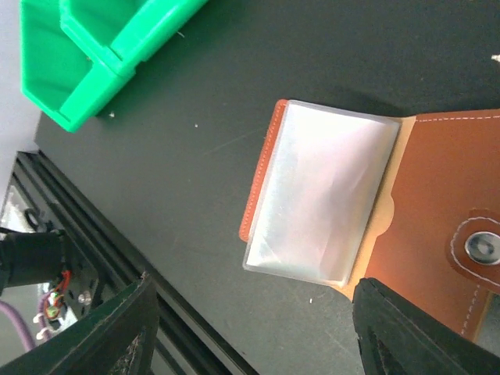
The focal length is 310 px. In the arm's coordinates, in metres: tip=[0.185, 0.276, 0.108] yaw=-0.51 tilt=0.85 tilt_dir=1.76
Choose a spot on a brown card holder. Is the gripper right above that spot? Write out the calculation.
Brown card holder: pixel (443, 167)
Spot straight below the gripper: (352, 269)
Gap right in the image ~ 0.048 m
Gap up in the image ~ 0.046 m
Image right, in the arm's axes = (cos(yaw), sin(yaw)) = (cos(-0.51), sin(-0.51)) = (0.873, -0.488)
Image up, in the arm's axes = (-sin(yaw), cos(yaw)) = (0.488, 0.873)
Move = gap right * image right + gap up * image up = 0.048 * (0.873, -0.488) + 0.046 * (0.488, 0.873) = (0.064, 0.017) m
New position = tip + move = (0.185, 0.276) + (0.064, 0.017) = (0.249, 0.293) m
Distance to move = sqrt(0.064**2 + 0.017**2) = 0.066 m
Lined up (within 0.02 m)? 0.066 >= 0.02, so no
